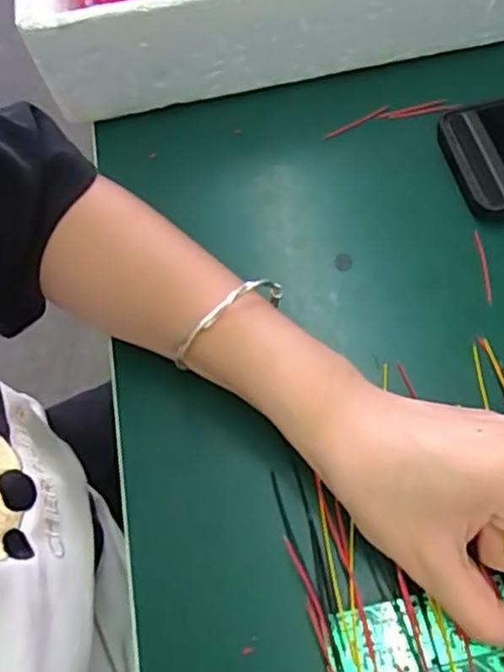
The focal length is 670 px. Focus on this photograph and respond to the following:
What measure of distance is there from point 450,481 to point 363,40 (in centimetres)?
28.7

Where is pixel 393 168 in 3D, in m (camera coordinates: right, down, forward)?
(0.086, -0.102, 0.391)

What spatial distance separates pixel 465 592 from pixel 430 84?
30.3 centimetres

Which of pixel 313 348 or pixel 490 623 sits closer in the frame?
pixel 490 623

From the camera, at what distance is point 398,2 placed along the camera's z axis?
37.9 cm

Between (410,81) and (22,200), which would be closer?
(22,200)

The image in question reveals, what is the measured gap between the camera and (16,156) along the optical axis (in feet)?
0.983

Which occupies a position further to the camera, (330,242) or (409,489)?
(330,242)

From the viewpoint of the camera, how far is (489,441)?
0.249 m

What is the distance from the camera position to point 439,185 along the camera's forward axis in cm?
37.9

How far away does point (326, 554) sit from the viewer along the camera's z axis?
0.953 feet

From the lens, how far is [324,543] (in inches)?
11.49

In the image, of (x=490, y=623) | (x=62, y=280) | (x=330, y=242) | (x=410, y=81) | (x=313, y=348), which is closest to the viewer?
(x=490, y=623)

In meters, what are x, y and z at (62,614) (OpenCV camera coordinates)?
(-0.066, 0.097, 0.256)

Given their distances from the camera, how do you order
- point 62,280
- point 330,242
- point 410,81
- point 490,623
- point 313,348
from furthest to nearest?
1. point 410,81
2. point 330,242
3. point 62,280
4. point 313,348
5. point 490,623

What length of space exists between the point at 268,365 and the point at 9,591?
12.1cm

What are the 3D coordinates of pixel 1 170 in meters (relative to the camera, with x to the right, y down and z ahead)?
(-0.109, -0.073, 0.294)

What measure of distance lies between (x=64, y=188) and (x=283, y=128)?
15.6 cm

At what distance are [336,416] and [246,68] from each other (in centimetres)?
25.3

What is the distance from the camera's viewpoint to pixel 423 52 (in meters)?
0.417

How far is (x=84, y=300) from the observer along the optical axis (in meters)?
0.334

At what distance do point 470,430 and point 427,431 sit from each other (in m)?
0.016

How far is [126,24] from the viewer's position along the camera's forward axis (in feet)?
1.217
